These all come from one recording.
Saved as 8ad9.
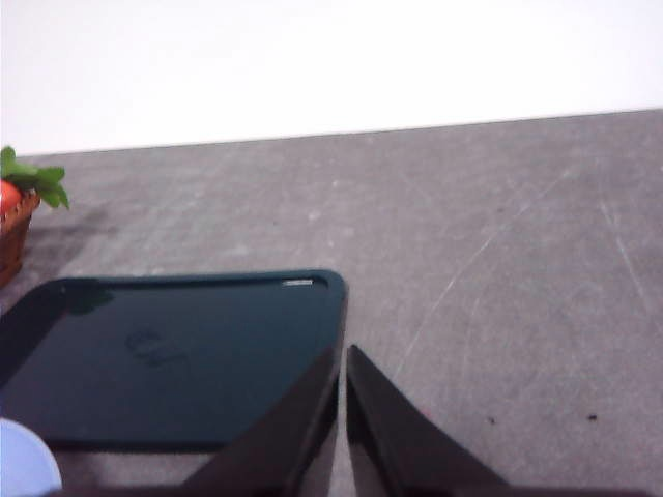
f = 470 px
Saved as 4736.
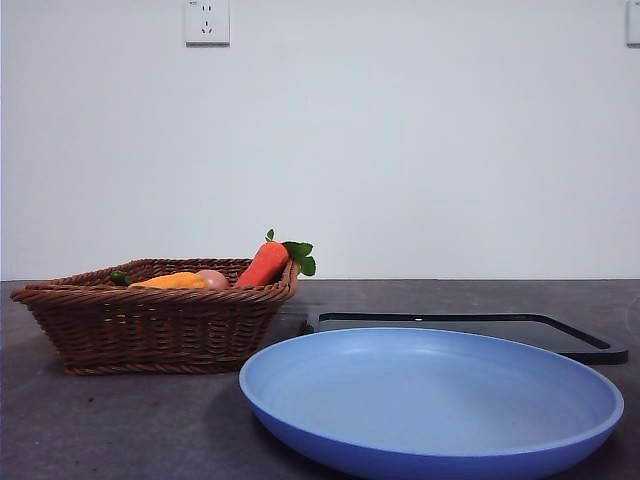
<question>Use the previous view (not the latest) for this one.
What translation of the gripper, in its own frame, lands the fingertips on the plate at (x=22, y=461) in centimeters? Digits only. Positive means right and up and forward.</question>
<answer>(-17.0, -12.4, 8.6)</answer>
